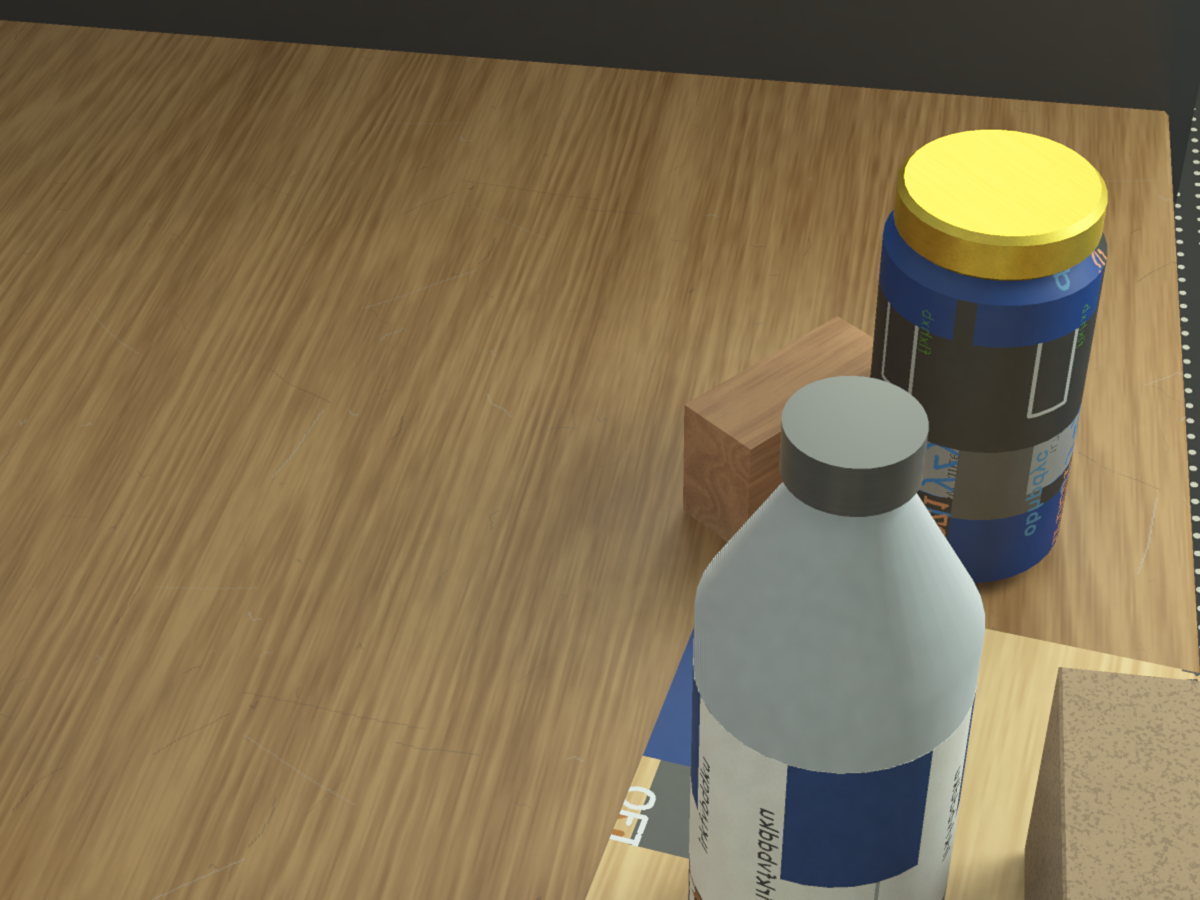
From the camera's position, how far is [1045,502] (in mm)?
617

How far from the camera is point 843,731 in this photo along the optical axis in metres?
0.431

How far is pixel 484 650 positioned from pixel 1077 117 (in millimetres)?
384

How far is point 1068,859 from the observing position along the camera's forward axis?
0.462 metres

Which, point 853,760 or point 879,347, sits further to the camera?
point 879,347

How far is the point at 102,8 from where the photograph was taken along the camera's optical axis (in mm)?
913

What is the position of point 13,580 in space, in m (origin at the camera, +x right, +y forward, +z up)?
(-0.186, 0.645, -0.041)

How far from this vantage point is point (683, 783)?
0.576 meters

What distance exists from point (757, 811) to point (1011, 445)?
181 mm

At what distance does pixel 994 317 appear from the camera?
1.848 feet

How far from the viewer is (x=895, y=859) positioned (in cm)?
46.3

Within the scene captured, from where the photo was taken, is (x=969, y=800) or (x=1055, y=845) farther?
(x=969, y=800)

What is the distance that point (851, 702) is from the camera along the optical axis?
16.82 inches

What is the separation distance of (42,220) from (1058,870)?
0.501 metres

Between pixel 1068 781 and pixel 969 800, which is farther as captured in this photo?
pixel 969 800

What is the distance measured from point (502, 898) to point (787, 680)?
0.502 feet

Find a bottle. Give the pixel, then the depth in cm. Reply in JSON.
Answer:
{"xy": [834, 669], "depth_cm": 42.6}

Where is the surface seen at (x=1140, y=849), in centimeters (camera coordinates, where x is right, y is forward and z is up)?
(12.3, 46.4, -9.1)
